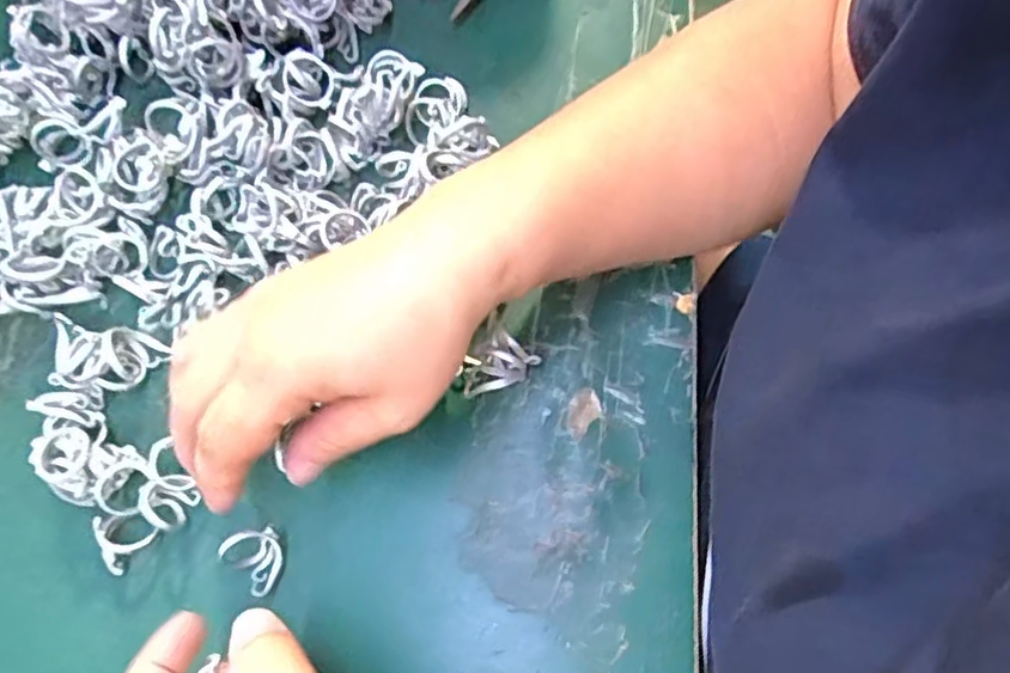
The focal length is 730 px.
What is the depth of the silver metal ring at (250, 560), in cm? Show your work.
Edges: (226, 537), (274, 590)
True size: about 2.9 cm
Size in the image = sqrt((274 - 226)^2 + (590 - 537)^2) = 72 px
Distance = focal length * true size / size in the image = 730 * 2.9 / 72 = 29.4 cm
